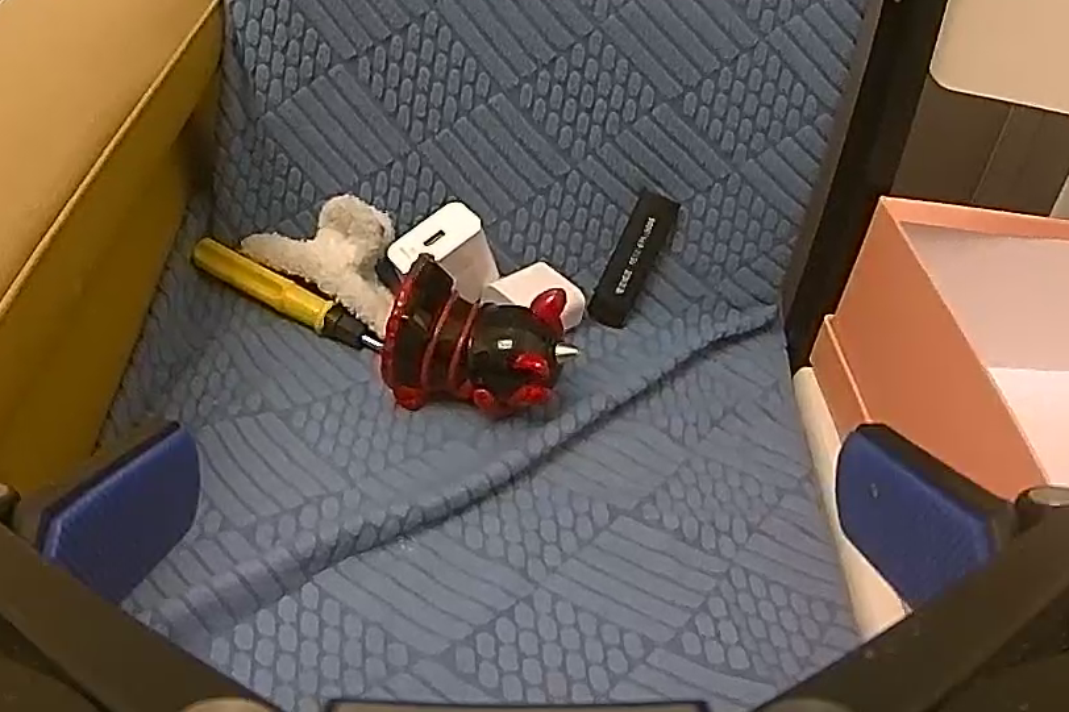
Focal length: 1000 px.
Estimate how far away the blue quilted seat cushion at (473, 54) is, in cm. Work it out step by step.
Actual size: about 38.2 cm
Endpoints: (226, 28), (850, 94)
Apparent size = sqrt((850 - 226)^2 + (94 - 28)^2) = 627 px
Depth = focal length * actual size / apparent size = 1000 * 38.2 / 627 = 60.9 cm
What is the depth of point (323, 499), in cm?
46.8
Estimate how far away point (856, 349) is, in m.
0.578
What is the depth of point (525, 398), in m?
0.531
